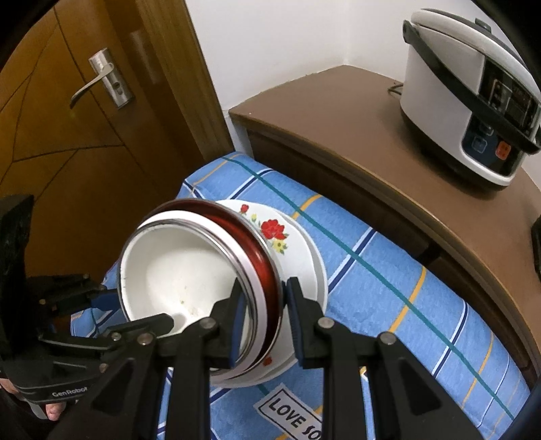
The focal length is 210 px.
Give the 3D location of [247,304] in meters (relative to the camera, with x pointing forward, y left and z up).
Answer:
(0.103, 0.009, -0.039)

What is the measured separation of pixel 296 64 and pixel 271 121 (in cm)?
21.1

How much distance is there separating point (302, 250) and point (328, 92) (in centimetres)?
32.2

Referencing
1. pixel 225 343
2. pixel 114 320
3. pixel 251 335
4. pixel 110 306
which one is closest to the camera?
pixel 225 343

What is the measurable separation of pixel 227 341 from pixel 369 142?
0.867 feet

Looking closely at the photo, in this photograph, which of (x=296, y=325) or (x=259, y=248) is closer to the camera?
(x=296, y=325)

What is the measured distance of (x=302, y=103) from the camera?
29.5 cm

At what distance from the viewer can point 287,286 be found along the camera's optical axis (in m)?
0.12

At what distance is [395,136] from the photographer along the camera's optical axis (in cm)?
22.5

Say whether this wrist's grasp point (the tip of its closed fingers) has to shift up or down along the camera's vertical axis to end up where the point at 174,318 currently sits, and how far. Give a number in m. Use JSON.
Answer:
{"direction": "down", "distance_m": 0.037}

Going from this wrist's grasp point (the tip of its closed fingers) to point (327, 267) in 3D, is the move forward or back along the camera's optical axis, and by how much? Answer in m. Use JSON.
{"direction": "forward", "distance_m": 0.071}

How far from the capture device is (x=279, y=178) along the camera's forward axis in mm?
272

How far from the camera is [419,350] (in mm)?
134

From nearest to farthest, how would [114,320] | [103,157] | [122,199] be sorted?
[114,320] → [103,157] → [122,199]

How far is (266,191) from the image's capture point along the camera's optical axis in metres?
0.26

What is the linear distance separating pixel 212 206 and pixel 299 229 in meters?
0.09

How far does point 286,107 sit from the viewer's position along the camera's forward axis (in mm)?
291

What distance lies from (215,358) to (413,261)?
22.3 cm

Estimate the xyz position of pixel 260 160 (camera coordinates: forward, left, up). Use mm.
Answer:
(367, 8, 129)

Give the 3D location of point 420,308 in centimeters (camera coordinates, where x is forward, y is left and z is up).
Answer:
(15.5, -15.9, -8.0)

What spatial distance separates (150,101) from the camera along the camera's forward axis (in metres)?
0.35

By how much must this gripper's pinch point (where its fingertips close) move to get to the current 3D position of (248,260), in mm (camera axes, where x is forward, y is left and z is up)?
(-25, 9, 21)

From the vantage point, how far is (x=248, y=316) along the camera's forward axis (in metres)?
0.10

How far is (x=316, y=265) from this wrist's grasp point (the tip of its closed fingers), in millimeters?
69

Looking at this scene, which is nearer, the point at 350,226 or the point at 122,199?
the point at 350,226

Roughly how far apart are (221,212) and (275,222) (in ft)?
0.28
